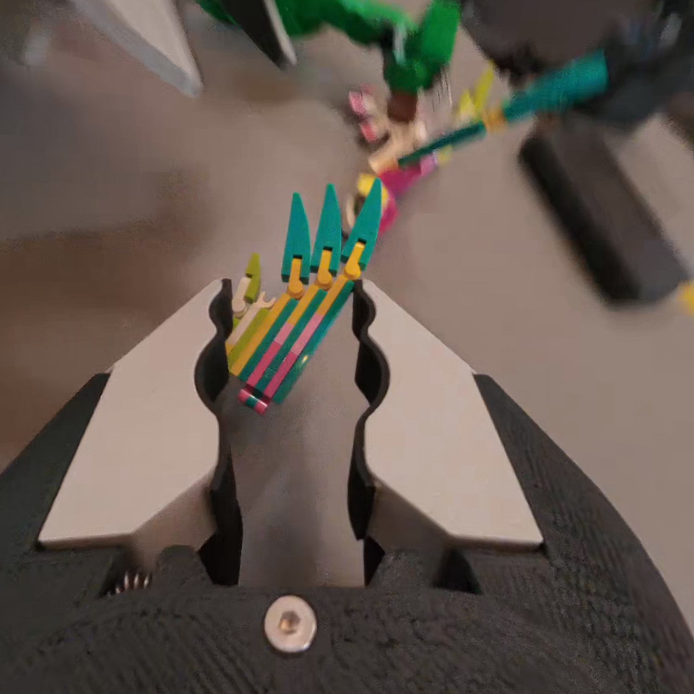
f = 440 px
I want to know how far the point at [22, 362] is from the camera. It's about 13.9 cm away.
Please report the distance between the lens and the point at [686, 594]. Looks like 22.1 cm.
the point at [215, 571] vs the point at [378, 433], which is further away The point at [215, 571], by depth.
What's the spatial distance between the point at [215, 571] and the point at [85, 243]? Looks like 13.4 cm.
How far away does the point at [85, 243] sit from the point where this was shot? 16.4 cm, roughly.
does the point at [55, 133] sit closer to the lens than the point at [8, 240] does Nope.
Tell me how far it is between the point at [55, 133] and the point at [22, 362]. Approximately 11.2 cm.
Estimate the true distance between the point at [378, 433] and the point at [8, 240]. Best guess: 16.5 cm.
